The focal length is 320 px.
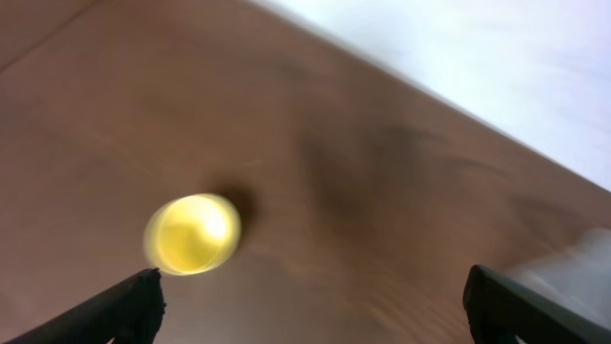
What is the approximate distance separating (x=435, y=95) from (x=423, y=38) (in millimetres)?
102

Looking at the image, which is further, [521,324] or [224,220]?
[224,220]

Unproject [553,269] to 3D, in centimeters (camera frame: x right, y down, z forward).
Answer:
(33.5, 13.2, 42.1)

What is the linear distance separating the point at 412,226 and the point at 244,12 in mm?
437

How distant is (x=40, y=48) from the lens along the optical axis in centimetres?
46.5

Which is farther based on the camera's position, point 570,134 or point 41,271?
point 570,134

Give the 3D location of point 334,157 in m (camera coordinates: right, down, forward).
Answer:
(0.041, -0.021, 0.451)

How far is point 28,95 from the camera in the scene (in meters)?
0.43

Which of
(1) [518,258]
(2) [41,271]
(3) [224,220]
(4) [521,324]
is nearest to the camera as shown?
(4) [521,324]

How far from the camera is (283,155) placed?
44.3 cm

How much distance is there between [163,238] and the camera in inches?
12.10

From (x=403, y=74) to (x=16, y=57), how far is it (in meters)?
0.58

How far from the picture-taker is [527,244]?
434mm

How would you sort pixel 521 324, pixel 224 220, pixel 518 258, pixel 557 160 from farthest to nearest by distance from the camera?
pixel 557 160
pixel 518 258
pixel 224 220
pixel 521 324

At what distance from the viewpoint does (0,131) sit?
41.1 cm

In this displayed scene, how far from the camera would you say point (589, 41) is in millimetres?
333

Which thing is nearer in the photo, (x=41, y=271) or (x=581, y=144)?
(x=41, y=271)

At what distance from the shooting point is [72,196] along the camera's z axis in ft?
1.28

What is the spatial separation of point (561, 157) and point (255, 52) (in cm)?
49.7

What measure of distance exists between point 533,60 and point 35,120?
0.65m

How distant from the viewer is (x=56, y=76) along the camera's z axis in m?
0.45

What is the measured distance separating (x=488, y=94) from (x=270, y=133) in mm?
318

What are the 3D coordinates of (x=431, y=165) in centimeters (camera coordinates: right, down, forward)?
(18.5, -1.0, 46.3)
